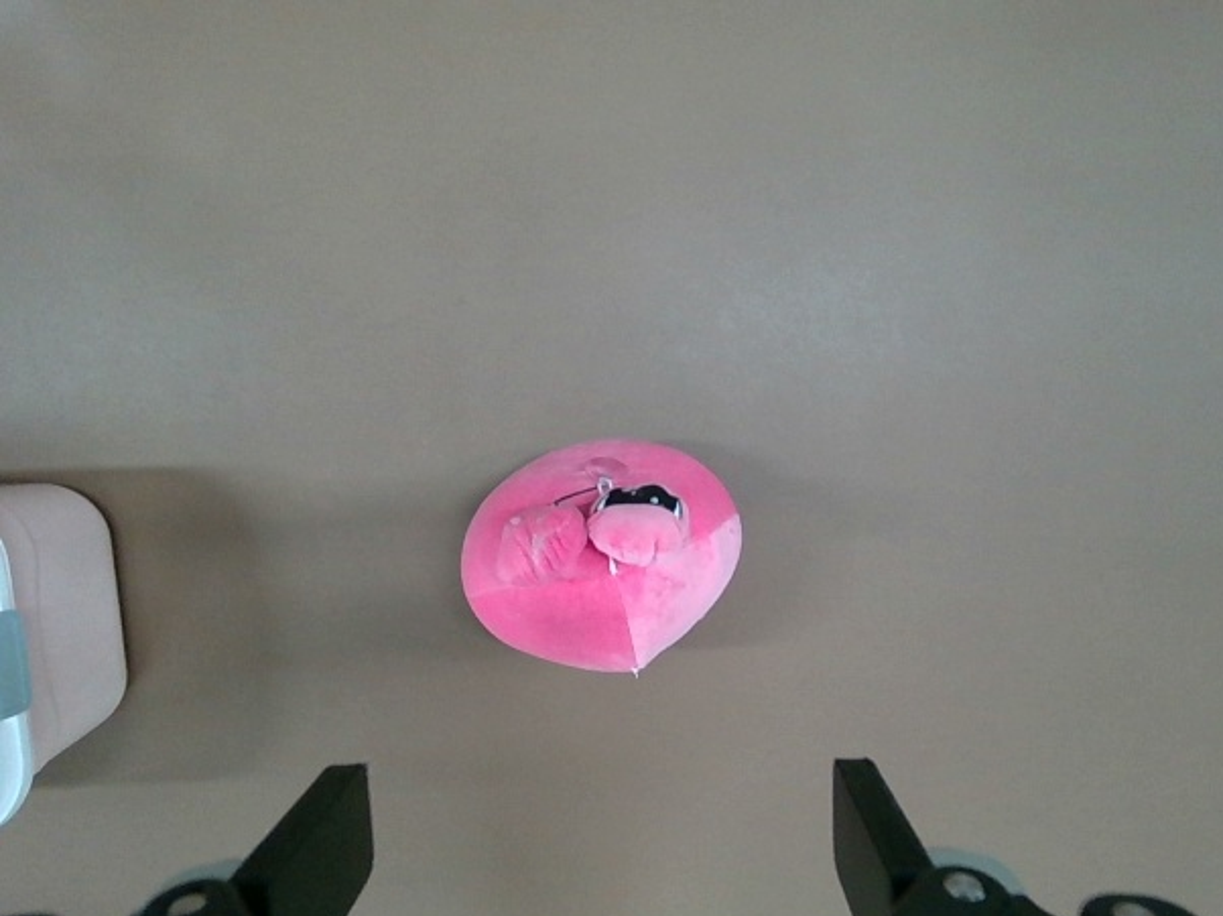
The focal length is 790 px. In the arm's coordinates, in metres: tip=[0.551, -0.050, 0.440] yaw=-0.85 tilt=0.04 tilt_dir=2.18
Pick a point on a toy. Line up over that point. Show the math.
Toy: pixel (604, 553)
Where the gripper would land: (650, 544)
Gap right in the image: about -0.027 m
Gap up in the image: about -0.008 m
Image right, in the arm's axes = (cos(yaw), sin(yaw)) = (cos(-0.85), sin(-0.85)) = (0.660, -0.751)
Image up, in the arm's axes = (-sin(yaw), cos(yaw)) = (0.751, 0.660)
Move = gap right * image right + gap up * image up = -0.027 * (0.660, -0.751) + (-0.008) * (0.751, 0.660) = (-0.024, 0.015) m
Target = tip + move = (0.551, -0.050) + (-0.024, 0.015) = (0.527, -0.035) m
Distance to move = sqrt((-0.024)^2 + 0.015^2) = 0.028 m
Lined up before the move (within 0.02 m)? 0.028 >= 0.02, so no
